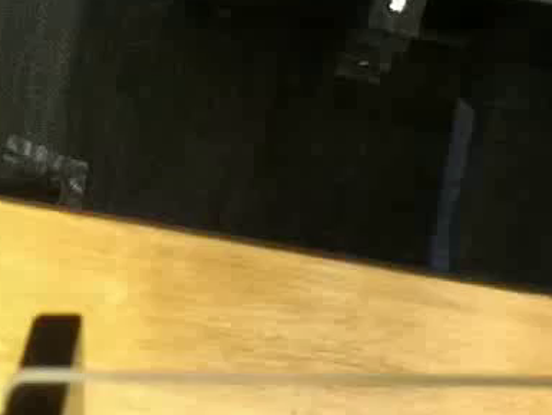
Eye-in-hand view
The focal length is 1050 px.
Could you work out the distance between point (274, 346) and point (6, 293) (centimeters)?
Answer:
I get 11.7 centimeters.
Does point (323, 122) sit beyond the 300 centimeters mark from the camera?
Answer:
nope
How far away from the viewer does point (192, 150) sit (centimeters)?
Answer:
It's 128.1 centimeters away.
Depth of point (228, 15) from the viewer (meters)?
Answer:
1.263 meters or so.
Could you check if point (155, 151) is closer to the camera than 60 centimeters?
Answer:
nope
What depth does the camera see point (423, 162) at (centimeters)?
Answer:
It's 126.9 centimeters away.
